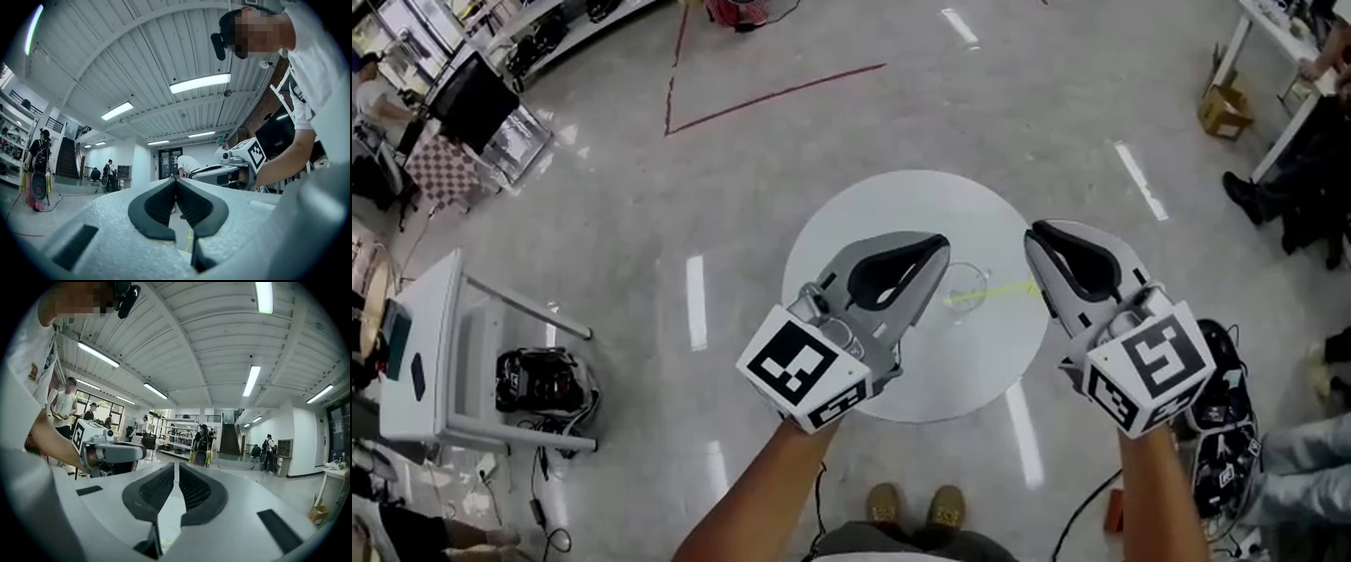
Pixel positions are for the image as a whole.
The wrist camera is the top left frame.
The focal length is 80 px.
Calculate the distance from point (120, 162) to point (213, 135). Answer in m. Answer: Somewhere around 5.15 m.
Calculate the distance from point (128, 158) to point (121, 167). Answer in m. Answer: Somewhere around 0.63 m.
Calculate the distance from point (219, 156) to point (187, 110). Answer in m. Answer: Somewhere around 1.85 m.
How far back from the lens is point (128, 158), in m? Answer: Point (128, 158) sits about 3.66 m away.
Could you check if point (121, 167) is closer to the camera than 2 m? Return a boolean. Answer: False
What distance separates point (187, 110) from the camera, in m? Answer: Roughly 2.77 m from the viewpoint.
Give me the range from the camera to point (133, 74). Answer in m. Answer: 1.44 m, roughly.
Can you see whether point (120, 162) or point (213, 135) is farther from the camera? Answer: I'd go with point (213, 135).
